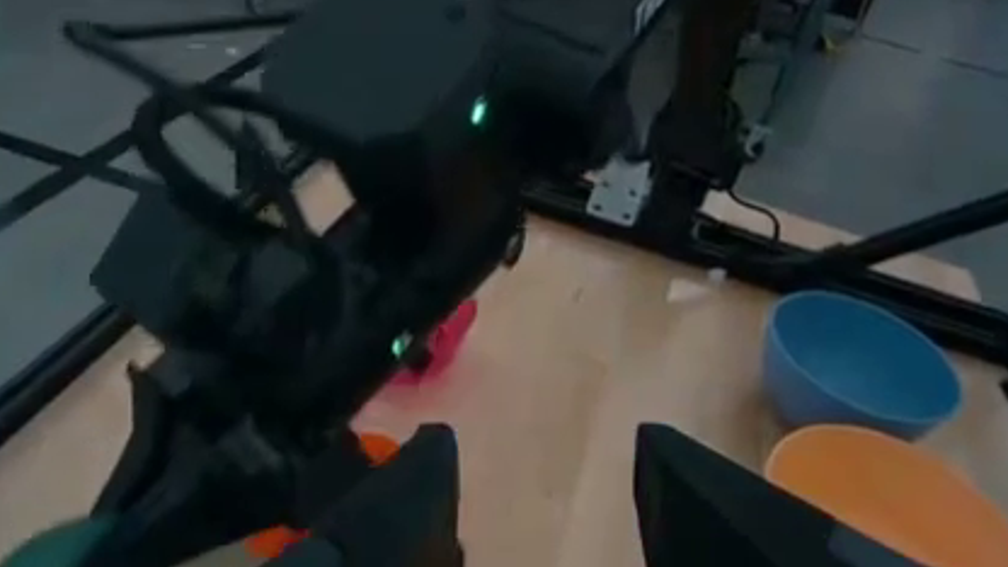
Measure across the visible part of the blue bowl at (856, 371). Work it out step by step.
Real span ≈ 15.4 cm
Opposite edges: (763, 353), (956, 377)
Span in the image = √((956 - 763)² + (377 - 353)²) = 194 px
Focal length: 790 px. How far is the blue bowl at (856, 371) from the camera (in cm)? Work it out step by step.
Distance = focal length × real span / span in the image = 790 × 15.4 / 194 = 62.7 cm
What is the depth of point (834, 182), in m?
2.71
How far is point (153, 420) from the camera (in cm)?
26.9
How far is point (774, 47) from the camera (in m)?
3.33
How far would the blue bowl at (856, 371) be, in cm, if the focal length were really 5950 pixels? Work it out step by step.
Distance = focal length × real span / span in the image = 5950 × 15.4 / 194 = 472.3 cm
